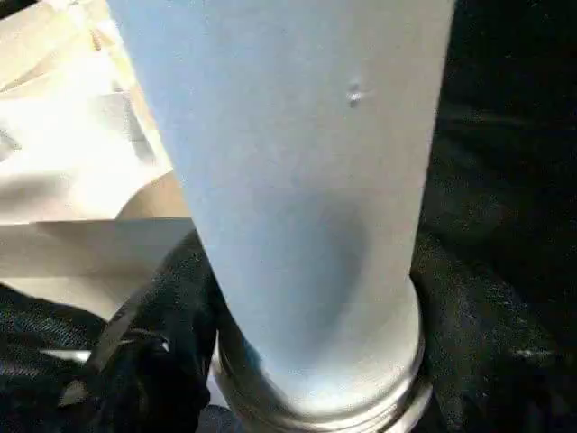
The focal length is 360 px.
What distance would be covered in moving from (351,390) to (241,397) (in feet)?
0.09

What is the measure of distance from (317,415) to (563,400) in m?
0.05

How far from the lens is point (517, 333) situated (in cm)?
6.2

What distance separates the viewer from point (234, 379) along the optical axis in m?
0.08

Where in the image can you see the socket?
(315, 397)

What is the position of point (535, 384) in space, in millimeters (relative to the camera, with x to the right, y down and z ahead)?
(40, 27, 57)

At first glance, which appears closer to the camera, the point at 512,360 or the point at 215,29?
the point at 215,29

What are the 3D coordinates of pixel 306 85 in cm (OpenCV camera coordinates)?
(0.2, -1.4, 3.8)

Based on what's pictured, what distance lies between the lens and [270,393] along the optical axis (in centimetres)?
8.2

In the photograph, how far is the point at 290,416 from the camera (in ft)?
0.27

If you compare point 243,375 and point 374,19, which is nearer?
point 374,19

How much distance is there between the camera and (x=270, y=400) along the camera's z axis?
3.23 inches

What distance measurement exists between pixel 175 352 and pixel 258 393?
2.5 cm

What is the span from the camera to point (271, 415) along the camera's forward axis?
0.08 metres

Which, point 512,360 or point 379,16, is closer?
point 379,16

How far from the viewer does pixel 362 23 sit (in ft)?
0.12

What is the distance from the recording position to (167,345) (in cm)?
6.7

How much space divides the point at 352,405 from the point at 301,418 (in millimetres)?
12
